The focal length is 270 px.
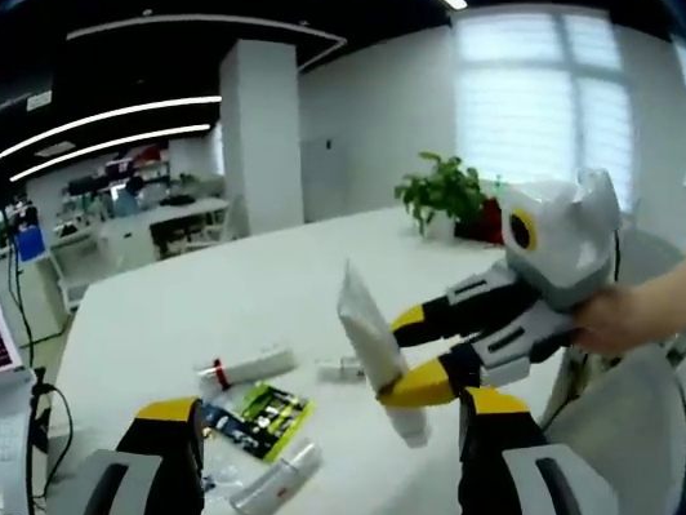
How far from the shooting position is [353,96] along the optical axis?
9.878ft

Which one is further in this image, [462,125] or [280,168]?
[280,168]

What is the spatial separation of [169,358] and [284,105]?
9.922ft

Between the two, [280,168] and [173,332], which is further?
[280,168]

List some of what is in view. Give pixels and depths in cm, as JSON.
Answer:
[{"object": "table", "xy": [298, 310], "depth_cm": 59.9}]

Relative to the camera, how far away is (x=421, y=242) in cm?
104.7

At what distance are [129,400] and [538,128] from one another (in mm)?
2784

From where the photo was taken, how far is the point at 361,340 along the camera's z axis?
0.476 feet

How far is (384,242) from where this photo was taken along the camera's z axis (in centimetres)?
105.9

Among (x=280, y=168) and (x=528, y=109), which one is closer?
(x=528, y=109)

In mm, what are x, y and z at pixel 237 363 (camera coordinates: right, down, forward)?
(-161, 162, 378)

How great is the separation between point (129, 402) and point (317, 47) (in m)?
4.14

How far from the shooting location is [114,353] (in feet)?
1.33

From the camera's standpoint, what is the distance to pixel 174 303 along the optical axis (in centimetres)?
61.8

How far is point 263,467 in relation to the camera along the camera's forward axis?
244 millimetres

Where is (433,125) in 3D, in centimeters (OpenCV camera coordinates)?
(91.5, -131.6, 242.0)

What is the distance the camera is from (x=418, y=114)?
250.3cm

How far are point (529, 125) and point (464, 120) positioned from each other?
0.64 metres
